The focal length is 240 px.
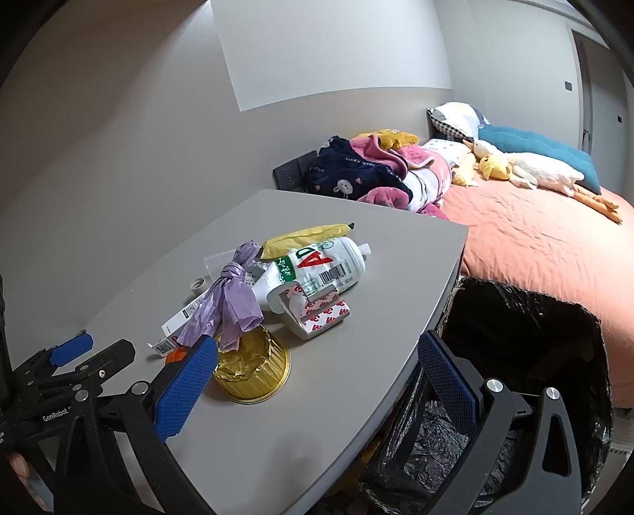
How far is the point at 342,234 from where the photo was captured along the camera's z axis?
0.344m

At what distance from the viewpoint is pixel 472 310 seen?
0.368 metres

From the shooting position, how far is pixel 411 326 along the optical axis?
22.4 centimetres

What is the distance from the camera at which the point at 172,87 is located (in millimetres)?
334

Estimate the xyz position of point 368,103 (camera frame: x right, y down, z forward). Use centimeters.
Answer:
(20.9, -67.3, 83.1)

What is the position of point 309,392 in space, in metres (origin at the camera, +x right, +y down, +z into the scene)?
(-0.007, 0.112, 0.195)

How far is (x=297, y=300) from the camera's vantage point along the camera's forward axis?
0.708 ft

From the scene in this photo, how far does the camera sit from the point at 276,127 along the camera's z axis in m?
0.574

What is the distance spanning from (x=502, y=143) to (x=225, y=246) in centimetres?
180.2

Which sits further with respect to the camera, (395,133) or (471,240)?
(395,133)

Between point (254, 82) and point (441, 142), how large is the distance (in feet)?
4.351

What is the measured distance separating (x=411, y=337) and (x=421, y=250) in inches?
5.36

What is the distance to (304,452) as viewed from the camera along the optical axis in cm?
15.2

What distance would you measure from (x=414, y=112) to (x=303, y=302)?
4.906ft

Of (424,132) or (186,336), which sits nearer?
(186,336)

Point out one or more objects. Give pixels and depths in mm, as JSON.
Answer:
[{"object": "white bottle", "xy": [317, 267], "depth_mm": 263}]

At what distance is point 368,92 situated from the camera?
81.1 cm

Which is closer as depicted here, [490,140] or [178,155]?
[178,155]
